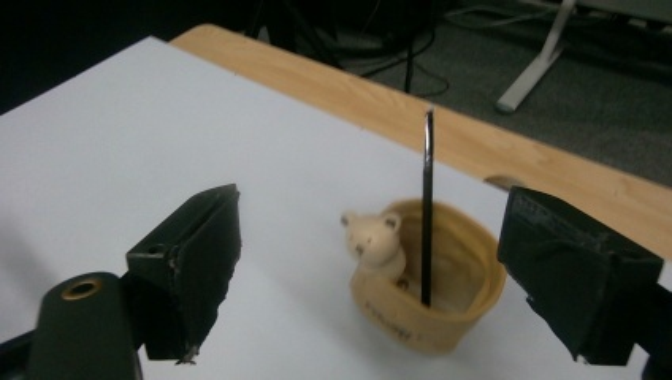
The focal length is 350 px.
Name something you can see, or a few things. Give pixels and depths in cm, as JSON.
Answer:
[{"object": "thin black rod", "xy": [428, 206], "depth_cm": 20.0}]

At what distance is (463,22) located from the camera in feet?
5.531

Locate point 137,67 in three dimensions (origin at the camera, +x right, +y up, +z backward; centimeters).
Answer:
(-27.6, 17.1, -47.7)

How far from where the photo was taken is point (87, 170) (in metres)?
0.358

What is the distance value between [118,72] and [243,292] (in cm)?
39.5

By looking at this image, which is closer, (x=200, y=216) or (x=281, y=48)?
(x=200, y=216)

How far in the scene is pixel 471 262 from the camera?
21.3 centimetres

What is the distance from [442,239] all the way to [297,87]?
1.008 feet

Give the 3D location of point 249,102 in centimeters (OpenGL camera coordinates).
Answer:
(-10.1, 10.3, -40.6)

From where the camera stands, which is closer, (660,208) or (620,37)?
(660,208)

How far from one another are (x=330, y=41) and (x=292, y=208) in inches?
56.32

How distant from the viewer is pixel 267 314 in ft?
0.819

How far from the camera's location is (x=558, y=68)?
1404 mm

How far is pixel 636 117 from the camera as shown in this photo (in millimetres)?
1197

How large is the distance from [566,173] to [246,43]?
0.464 meters

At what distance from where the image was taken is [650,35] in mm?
1442

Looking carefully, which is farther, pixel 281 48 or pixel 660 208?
pixel 281 48

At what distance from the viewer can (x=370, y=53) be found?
60.80 inches
